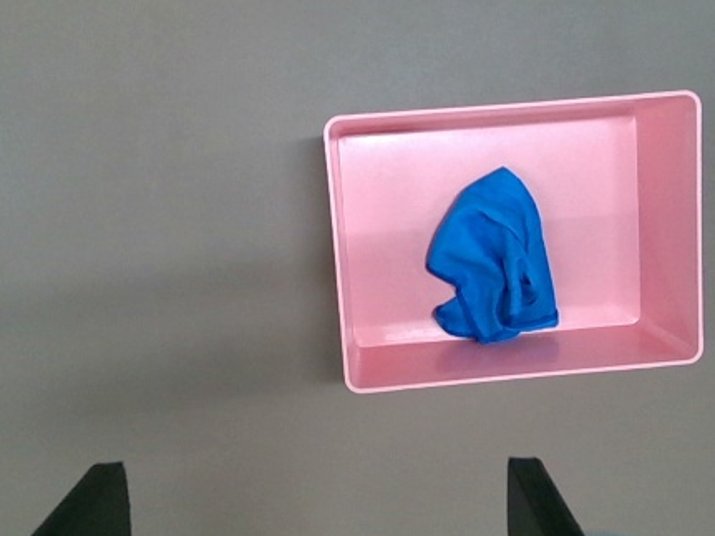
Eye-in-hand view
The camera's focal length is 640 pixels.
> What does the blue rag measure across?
The blue rag measures 4in across.
